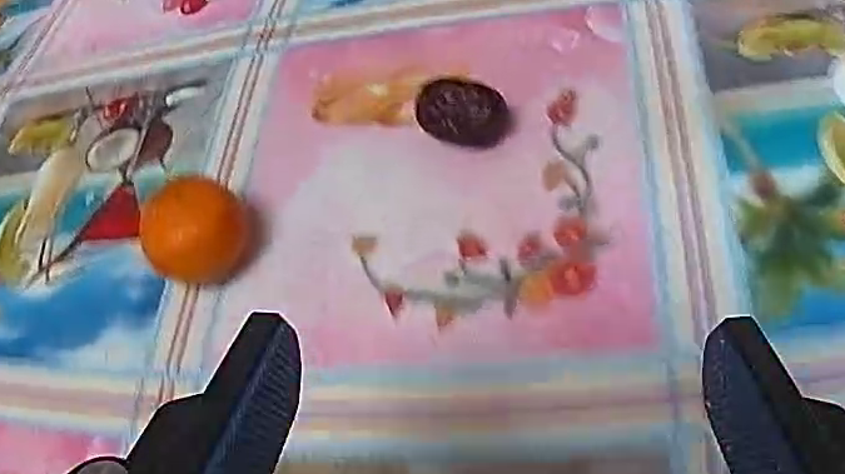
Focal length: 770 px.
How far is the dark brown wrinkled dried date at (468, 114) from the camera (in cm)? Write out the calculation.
Actual size ~ 2.9 cm
Edge pixels: (414, 101), (510, 125)
Size in the image = sqrt((510 - 414)**2 + (125 - 101)**2) = 99 px
Depth = focal length * actual size / size in the image = 770 * 2.9 / 99 = 22.6 cm
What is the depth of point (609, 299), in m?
0.188
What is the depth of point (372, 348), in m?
0.191
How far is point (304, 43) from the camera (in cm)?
28.0
